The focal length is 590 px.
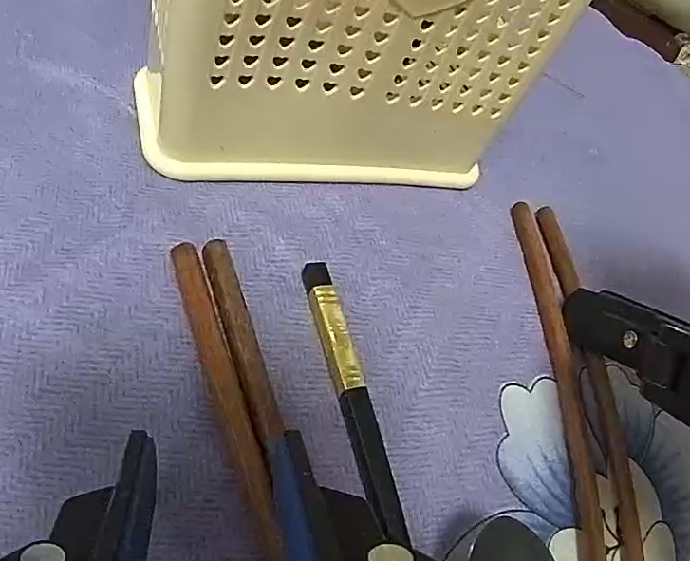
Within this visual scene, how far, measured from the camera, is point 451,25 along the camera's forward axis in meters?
0.164

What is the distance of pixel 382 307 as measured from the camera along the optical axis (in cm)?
18.0

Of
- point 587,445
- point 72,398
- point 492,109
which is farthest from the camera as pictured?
point 492,109

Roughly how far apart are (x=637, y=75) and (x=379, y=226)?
0.334 metres

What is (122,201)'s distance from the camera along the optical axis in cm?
16.7

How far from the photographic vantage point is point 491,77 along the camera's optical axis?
7.48 inches

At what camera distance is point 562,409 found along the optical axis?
0.596 feet

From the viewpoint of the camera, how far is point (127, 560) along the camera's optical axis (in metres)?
0.074

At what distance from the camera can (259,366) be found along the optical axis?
0.148 m

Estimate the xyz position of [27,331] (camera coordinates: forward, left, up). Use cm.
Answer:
(13.2, 8.0, -1.3)

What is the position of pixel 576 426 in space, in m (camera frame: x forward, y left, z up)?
(0.176, -0.077, -0.046)

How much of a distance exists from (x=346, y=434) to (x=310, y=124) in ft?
0.317

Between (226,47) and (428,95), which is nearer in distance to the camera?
(226,47)

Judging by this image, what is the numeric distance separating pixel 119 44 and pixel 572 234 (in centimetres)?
20.6

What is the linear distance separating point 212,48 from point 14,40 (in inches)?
4.41

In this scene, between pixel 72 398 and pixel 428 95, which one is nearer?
pixel 72 398

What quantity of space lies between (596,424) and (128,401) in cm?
15.0

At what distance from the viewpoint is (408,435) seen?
0.515ft

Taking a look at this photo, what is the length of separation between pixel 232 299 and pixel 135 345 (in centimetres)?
2.9

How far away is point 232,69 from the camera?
0.512 ft

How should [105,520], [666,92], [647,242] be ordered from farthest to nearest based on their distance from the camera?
1. [666,92]
2. [647,242]
3. [105,520]

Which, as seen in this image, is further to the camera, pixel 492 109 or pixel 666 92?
pixel 666 92

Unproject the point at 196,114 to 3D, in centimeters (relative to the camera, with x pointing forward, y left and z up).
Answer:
(16.6, 4.3, 5.0)
